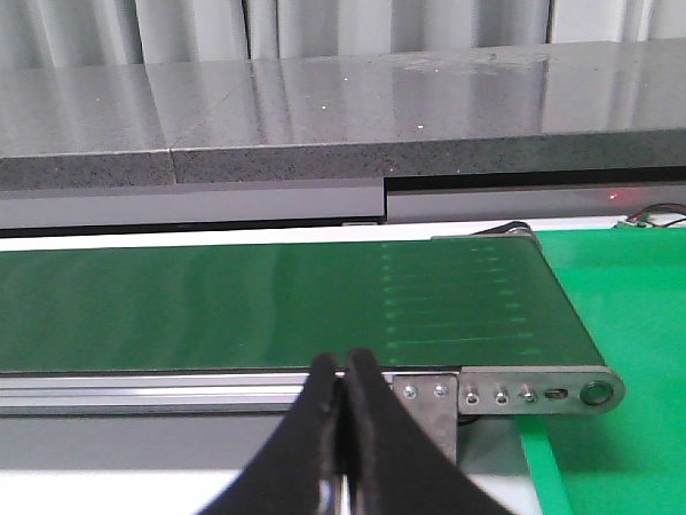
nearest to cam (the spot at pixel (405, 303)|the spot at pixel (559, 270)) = The spot at pixel (405, 303)
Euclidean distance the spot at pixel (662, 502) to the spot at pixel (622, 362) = 11.3 cm
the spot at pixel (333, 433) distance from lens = 8.4 cm
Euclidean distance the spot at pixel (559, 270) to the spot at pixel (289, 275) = 25.3 cm
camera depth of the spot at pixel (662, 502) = 29.6 cm
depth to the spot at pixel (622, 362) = 39.1 cm
